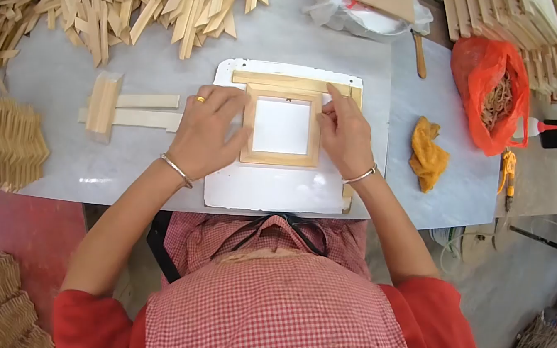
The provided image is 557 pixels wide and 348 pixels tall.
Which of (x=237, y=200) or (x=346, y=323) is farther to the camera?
(x=237, y=200)

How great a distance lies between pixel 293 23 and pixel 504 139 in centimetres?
49.1

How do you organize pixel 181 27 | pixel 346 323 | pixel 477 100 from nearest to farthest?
pixel 346 323 → pixel 181 27 → pixel 477 100

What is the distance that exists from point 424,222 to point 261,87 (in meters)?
0.393

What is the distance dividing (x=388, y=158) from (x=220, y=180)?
0.933 feet

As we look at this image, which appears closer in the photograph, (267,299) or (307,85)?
(267,299)

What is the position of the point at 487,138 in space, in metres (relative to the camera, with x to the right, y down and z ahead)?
(0.407, -0.075, 0.372)

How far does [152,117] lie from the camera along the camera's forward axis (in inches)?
13.43

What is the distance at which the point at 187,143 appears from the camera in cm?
27.7

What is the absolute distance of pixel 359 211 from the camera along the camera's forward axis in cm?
41.5

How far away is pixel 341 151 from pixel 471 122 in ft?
1.087

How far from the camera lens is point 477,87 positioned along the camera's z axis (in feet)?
1.192

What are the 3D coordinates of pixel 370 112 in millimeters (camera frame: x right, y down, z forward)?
(152, -102, 395)

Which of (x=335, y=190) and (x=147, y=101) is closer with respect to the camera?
(x=147, y=101)

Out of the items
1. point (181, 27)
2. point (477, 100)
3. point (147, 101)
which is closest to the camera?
point (181, 27)

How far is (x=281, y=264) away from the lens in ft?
0.781

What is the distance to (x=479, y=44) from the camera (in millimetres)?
356

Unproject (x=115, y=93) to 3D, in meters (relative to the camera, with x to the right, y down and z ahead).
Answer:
(-0.246, -0.124, 0.314)

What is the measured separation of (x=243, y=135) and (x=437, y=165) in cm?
33.7

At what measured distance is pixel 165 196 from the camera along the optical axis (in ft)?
0.858

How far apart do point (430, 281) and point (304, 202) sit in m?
0.222

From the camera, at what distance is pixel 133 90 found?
1.088 ft

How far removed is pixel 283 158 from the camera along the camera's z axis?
373mm
